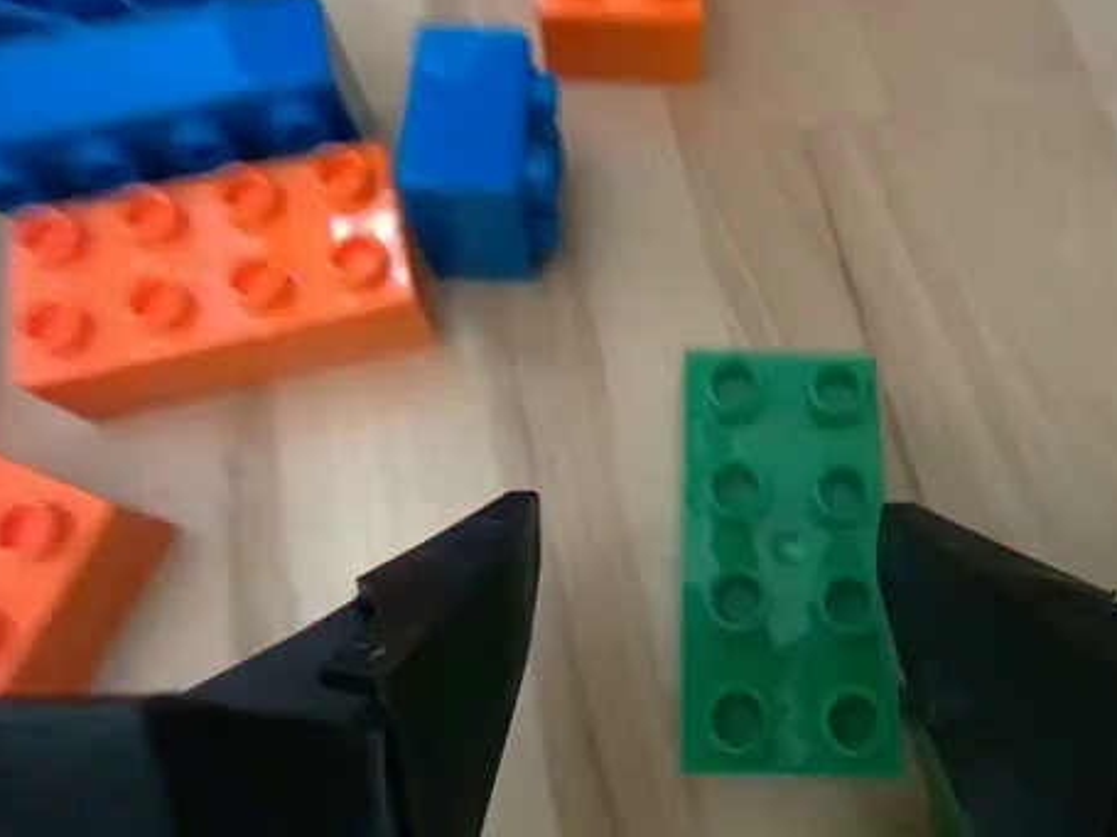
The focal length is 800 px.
In this photo, the way the orange block at 224,281 must go, left or right, to reach the blue block at 479,158 is right.
The way the blue block at 479,158 must go, vertically in the frame, to land at the green block at 784,644 is down.
the on-screen vertical direction for getting the orange block at 224,281 to the green block at 784,644 is down
Taking the blue block at 479,158 as reference, the green block at 784,644 appears on the right side in the photo.
